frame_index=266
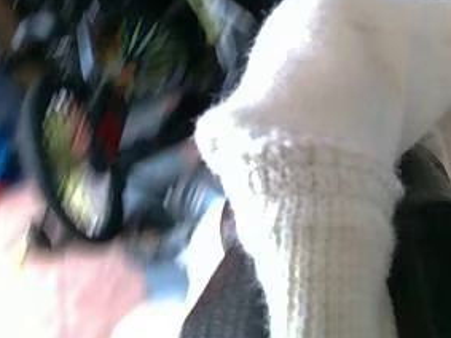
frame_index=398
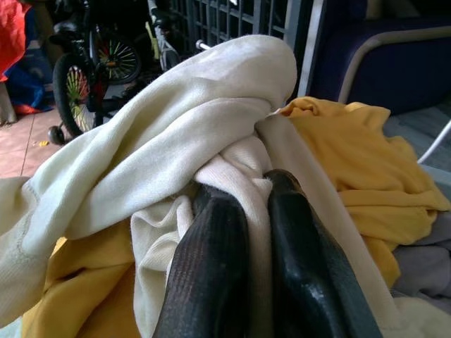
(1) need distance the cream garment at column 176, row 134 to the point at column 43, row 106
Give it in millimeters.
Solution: about 1536 mm
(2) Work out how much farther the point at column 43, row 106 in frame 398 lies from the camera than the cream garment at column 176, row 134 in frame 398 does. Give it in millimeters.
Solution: about 1252 mm
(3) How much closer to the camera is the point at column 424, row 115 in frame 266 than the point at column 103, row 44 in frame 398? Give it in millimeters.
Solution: 1273 mm
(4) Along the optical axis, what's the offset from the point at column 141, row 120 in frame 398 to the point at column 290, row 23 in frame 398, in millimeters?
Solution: about 757 mm
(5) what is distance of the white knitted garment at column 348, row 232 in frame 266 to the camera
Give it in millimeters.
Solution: about 59 mm
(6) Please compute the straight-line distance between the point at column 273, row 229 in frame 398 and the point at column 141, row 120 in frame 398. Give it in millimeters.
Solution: about 59 mm
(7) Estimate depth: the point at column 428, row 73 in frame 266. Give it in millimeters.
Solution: about 77 mm
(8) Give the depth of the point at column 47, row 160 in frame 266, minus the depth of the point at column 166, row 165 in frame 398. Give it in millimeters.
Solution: 996 mm
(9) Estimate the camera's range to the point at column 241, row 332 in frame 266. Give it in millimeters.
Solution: about 62 mm
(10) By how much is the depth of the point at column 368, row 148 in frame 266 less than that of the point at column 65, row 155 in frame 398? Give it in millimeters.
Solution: 48 mm
